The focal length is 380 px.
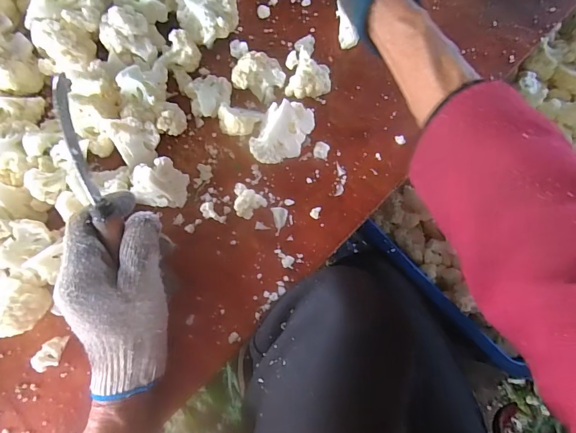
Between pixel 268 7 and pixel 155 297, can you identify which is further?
pixel 268 7

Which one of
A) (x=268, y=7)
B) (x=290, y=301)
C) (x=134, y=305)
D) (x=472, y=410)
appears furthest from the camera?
(x=268, y=7)

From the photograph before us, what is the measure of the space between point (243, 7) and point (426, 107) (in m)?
0.250

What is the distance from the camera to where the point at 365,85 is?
40.1 cm

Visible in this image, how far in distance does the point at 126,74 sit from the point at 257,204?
0.169m

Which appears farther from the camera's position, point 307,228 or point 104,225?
point 307,228

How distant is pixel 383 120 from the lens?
0.388m

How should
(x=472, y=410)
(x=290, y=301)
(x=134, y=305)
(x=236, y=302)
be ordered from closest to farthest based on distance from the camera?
1. (x=134, y=305)
2. (x=290, y=301)
3. (x=236, y=302)
4. (x=472, y=410)

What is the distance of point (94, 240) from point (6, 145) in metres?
0.148

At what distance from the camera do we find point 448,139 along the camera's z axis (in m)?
0.268

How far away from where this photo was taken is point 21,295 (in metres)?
0.310

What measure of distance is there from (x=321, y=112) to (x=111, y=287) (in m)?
0.253

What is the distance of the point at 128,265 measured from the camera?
0.877ft

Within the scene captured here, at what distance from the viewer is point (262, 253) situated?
1.147ft

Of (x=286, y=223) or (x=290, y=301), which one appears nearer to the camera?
(x=290, y=301)

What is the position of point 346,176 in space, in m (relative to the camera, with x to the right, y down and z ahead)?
(0.057, -0.038, 0.371)

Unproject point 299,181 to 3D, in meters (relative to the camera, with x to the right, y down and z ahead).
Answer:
(0.011, -0.034, 0.371)

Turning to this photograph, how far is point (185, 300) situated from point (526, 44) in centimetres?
44.0

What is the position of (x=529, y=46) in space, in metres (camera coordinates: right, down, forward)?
(0.260, -0.183, 0.413)

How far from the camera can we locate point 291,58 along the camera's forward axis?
38.1 centimetres

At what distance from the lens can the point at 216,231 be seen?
0.355 m

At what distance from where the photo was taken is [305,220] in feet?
1.179

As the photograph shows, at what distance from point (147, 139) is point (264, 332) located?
0.201 meters
